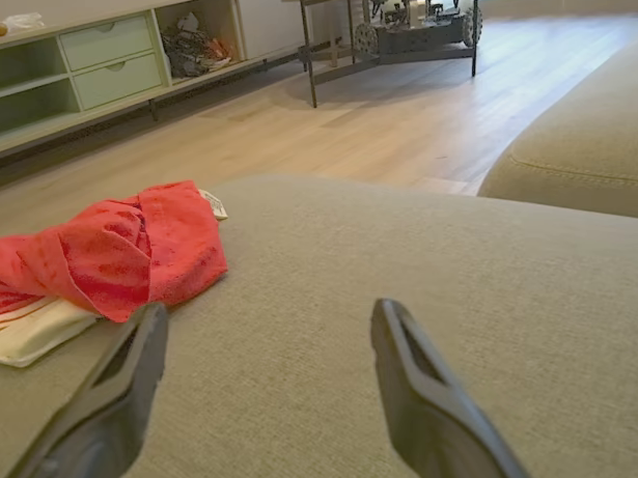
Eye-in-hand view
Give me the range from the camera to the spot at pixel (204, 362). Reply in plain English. Seen from the camera, the spot at pixel (204, 362) lies at a depth of 27.7 cm.
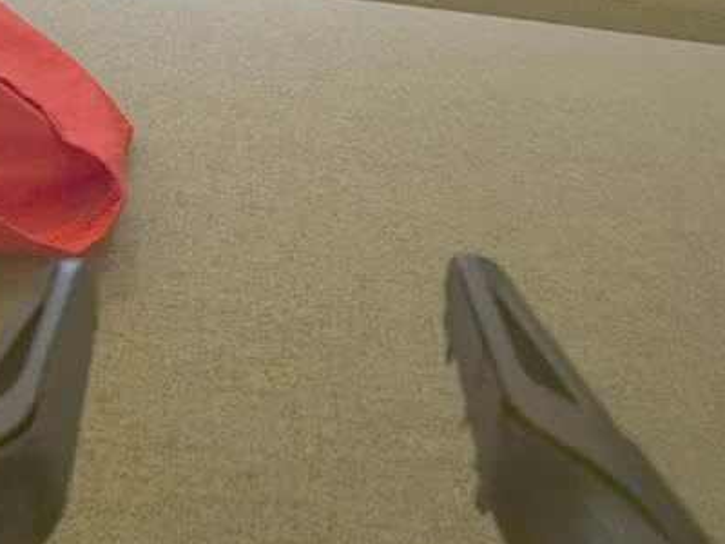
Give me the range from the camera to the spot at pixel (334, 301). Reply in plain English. Seen from the camera, the spot at pixel (334, 301) lies at a depth of 27.5 cm.
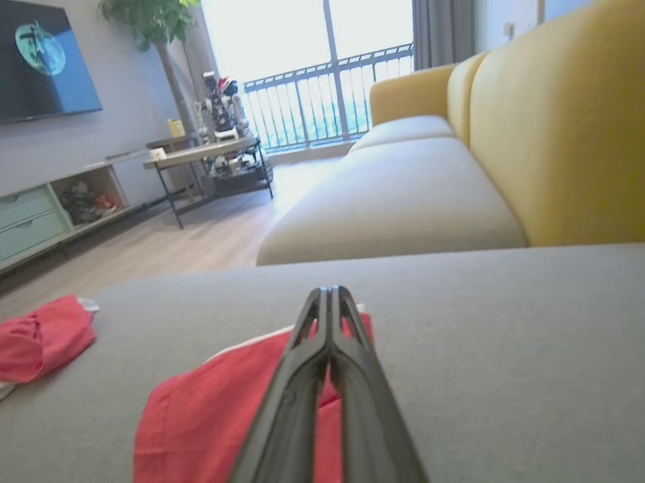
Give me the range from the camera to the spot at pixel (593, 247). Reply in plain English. Seen from the camera, the spot at pixel (593, 247) lies at a depth of 38.7 cm.
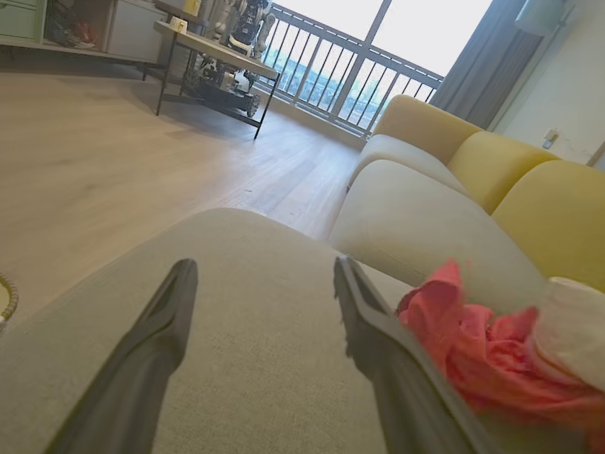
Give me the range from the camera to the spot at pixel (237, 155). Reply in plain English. Seen from the camera, the spot at pixel (237, 155) lies at a depth of 174.6 cm.
